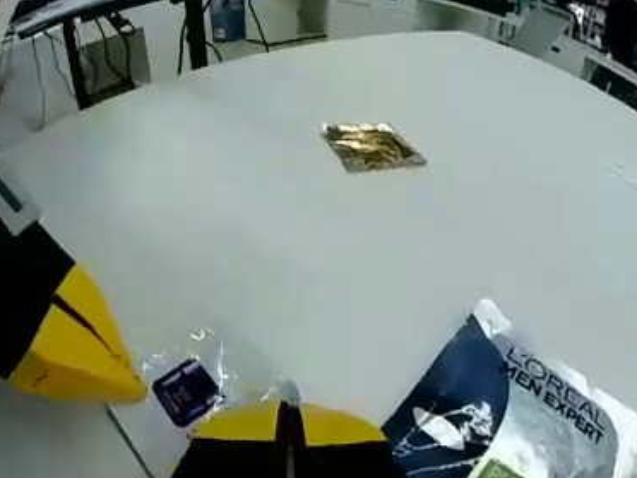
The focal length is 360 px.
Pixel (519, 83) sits 50 centimetres from the camera.
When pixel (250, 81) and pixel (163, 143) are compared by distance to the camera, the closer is pixel (163, 143).
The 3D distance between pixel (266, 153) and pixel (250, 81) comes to 18 centimetres.
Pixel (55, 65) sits 115 centimetres from the camera.
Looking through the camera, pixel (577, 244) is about 21 centimetres away.
